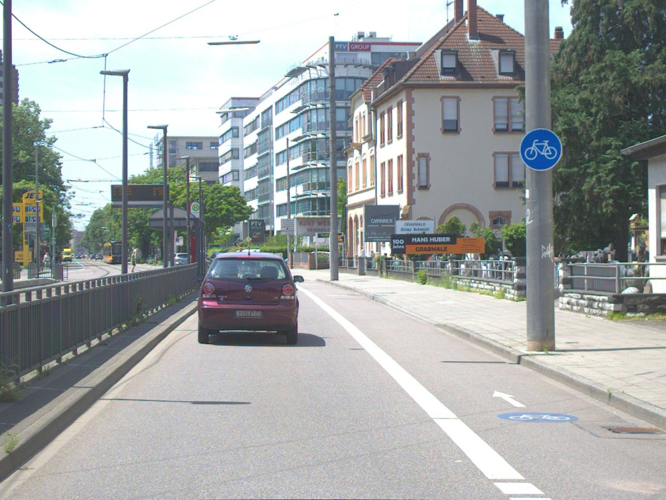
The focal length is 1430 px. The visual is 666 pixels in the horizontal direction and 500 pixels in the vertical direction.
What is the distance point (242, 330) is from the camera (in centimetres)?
2186

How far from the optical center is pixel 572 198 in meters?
48.2

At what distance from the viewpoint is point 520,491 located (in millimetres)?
9324

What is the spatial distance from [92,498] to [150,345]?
12704 millimetres

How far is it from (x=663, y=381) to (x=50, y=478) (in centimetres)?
874

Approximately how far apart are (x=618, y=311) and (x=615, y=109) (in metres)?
19.2

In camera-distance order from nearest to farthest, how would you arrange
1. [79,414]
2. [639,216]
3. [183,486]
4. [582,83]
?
[183,486]
[79,414]
[639,216]
[582,83]

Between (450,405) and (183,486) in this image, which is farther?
(450,405)

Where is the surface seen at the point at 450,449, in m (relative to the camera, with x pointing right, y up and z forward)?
(0.93, -1.58, 11.38)

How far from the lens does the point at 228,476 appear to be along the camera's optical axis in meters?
9.76

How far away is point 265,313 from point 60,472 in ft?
40.1

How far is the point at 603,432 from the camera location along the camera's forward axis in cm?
1281

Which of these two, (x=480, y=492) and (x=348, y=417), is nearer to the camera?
(x=480, y=492)

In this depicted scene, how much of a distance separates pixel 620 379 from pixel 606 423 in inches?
136

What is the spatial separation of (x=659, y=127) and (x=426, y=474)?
122ft

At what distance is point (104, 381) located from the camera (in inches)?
607

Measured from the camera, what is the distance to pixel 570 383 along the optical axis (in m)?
17.1

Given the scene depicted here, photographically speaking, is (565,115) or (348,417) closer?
(348,417)

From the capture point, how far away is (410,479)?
9775mm

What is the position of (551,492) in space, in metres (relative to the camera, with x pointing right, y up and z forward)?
(1.42, -1.56, 9.30)

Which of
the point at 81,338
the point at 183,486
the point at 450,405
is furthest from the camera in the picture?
the point at 81,338

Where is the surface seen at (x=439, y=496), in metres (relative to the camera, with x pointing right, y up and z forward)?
(0.67, -1.55, 9.04)

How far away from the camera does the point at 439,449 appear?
1142 cm
